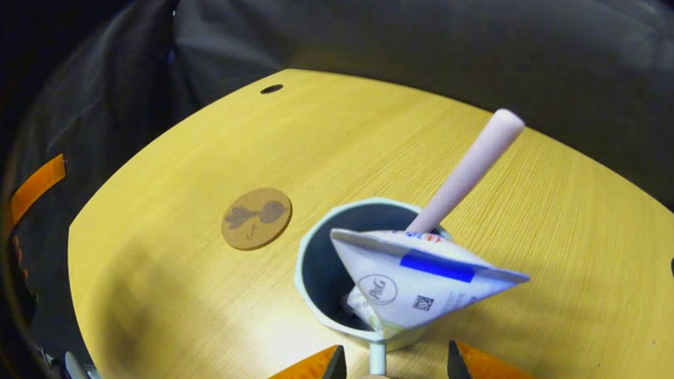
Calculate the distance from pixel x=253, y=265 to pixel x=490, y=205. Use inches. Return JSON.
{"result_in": 9.6}
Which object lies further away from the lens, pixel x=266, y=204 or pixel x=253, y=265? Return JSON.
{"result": "pixel x=266, y=204"}
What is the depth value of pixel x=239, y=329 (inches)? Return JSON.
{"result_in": 7.4}
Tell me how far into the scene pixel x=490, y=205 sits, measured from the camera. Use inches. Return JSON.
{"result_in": 9.2}
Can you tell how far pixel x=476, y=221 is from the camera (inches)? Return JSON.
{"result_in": 8.8}
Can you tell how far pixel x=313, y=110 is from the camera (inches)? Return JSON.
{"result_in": 17.2}
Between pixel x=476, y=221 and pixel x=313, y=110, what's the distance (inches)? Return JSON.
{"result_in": 13.2}
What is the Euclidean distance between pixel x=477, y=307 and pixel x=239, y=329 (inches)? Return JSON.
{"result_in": 8.0}
